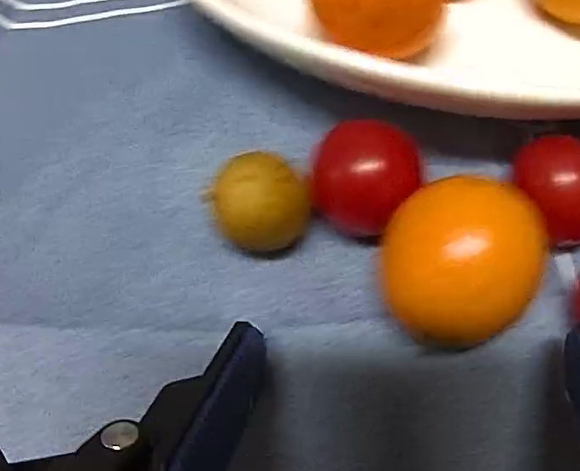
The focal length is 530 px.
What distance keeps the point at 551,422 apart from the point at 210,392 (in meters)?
0.081

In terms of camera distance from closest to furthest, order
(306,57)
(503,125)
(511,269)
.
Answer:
(511,269)
(306,57)
(503,125)

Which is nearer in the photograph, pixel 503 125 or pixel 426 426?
pixel 426 426

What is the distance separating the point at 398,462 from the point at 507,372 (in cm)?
3.6

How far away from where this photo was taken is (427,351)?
12.4 centimetres

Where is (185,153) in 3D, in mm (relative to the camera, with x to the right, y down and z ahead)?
(-33, -25, 158)

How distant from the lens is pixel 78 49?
18.8 centimetres

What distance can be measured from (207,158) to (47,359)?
0.075 meters

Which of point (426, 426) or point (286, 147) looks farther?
point (286, 147)

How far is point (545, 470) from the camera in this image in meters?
0.105

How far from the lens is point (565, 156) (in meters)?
0.121

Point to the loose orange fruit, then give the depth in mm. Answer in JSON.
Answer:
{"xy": [464, 259], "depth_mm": 103}

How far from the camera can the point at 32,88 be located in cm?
18.0

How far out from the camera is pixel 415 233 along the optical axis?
109mm

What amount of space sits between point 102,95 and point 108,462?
5.29 inches

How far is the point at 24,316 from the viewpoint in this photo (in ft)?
0.444

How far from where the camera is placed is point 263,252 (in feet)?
0.460

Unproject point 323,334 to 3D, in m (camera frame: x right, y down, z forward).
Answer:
(0.008, 0.025, 0.128)
